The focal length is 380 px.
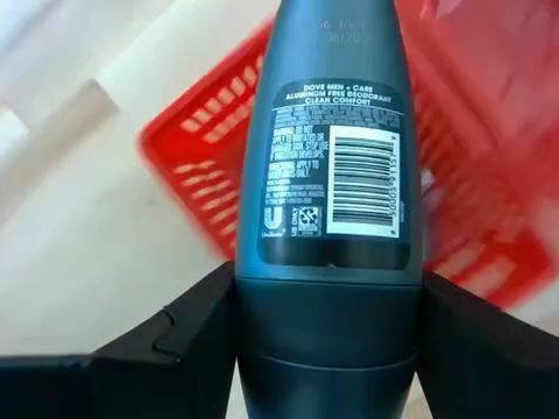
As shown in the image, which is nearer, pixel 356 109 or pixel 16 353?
pixel 356 109

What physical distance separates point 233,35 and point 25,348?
216 millimetres

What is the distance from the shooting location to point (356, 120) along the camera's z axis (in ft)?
0.27

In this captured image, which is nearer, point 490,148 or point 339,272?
point 339,272

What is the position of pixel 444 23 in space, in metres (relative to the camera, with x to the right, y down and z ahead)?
(0.086, -0.097, 0.194)

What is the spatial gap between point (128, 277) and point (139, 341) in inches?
6.55

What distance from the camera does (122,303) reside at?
0.709 ft

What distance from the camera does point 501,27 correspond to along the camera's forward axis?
193 mm

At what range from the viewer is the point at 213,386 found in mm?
77

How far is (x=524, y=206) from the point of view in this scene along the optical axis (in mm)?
198

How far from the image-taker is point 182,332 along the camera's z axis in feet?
0.21

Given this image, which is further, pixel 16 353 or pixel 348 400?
pixel 16 353

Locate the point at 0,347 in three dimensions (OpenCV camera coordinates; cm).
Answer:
(-16.4, 8.1, 22.1)

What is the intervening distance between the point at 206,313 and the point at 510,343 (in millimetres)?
54

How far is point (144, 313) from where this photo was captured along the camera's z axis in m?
0.22

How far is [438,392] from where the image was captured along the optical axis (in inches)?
3.17

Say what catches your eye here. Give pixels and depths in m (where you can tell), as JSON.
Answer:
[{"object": "red tray", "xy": [202, 175]}, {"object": "grey oval bottle", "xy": [328, 153], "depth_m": 0.082}]

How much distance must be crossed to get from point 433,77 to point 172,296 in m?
0.18
